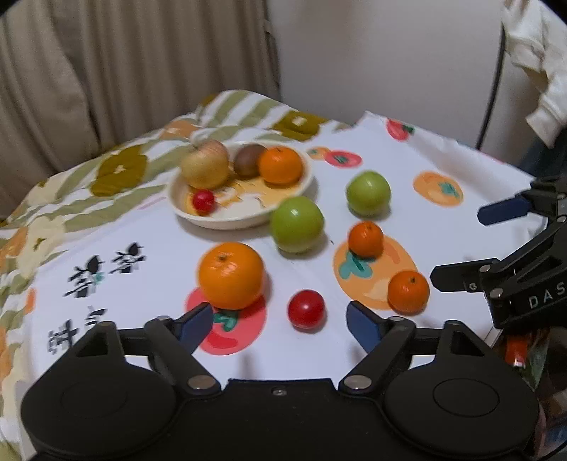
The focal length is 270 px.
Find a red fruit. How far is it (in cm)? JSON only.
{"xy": [305, 309], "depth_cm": 20.1}
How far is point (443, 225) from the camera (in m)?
0.283
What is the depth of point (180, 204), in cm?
33.0
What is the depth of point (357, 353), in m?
0.194
